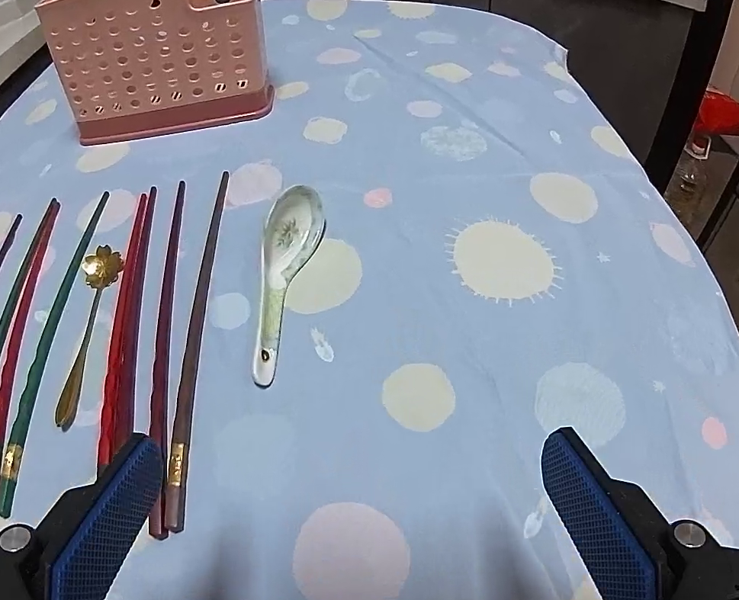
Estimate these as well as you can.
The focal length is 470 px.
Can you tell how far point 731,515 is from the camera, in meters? 0.166 meters
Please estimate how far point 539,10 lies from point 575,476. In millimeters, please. 960 millimeters
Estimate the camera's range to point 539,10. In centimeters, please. 76.9 centimeters
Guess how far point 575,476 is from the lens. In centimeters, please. 9.3 centimeters
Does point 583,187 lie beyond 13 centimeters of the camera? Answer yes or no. Yes
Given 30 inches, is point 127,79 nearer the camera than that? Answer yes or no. Yes
